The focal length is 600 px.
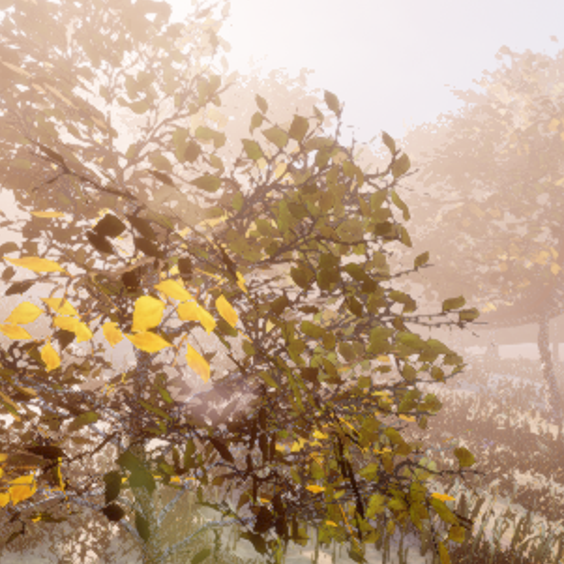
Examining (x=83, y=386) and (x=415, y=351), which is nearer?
(x=415, y=351)

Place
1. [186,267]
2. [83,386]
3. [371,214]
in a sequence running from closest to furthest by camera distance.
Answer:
1. [186,267]
2. [371,214]
3. [83,386]

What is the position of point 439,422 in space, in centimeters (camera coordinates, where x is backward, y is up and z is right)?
(-3086, -688, 737)

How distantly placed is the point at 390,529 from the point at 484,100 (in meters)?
84.7

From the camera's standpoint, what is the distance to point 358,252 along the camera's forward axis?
13.2 ft

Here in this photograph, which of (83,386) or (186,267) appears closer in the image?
(186,267)

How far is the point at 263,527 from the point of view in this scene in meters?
3.66

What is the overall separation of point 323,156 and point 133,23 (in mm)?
2318

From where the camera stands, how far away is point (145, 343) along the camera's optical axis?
2.50 metres

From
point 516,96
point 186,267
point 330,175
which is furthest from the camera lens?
point 516,96

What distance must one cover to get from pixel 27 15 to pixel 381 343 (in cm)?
409

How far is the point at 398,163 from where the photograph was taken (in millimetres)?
5045

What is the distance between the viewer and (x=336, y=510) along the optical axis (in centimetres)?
462

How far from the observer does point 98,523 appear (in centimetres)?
1072

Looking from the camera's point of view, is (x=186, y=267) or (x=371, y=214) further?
(x=371, y=214)

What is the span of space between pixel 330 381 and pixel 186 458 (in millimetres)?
1800

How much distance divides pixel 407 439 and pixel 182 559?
1723 cm

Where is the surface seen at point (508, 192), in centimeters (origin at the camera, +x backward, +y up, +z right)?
(-3544, 497, 1207)

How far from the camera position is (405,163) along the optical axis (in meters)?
5.03

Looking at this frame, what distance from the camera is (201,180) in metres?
4.48

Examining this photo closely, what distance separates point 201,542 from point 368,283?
923 centimetres

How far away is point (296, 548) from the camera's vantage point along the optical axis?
11910 millimetres

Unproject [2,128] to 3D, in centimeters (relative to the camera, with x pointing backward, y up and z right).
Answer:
(-537, 147, -268)
